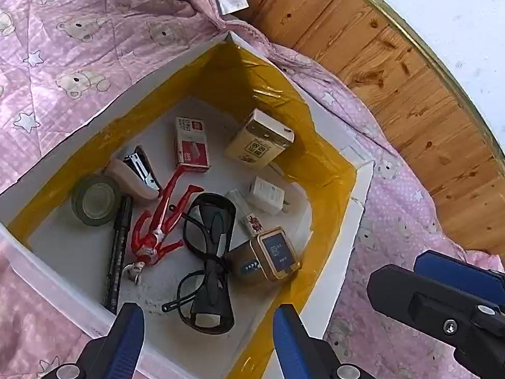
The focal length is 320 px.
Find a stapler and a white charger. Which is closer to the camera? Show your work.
Stapler: pixel (135, 177), depth ~ 30.3 cm
White charger: pixel (268, 195), depth ~ 37.0 cm
Depths: 30.3 < 37.0
Closer to the camera: stapler
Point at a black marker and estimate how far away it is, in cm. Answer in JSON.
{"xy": [119, 253], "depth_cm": 28.0}
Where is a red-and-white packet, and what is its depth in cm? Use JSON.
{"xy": [192, 143], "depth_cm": 36.0}
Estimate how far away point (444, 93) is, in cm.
40.0
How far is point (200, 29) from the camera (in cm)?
46.5
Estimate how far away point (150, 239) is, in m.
0.29
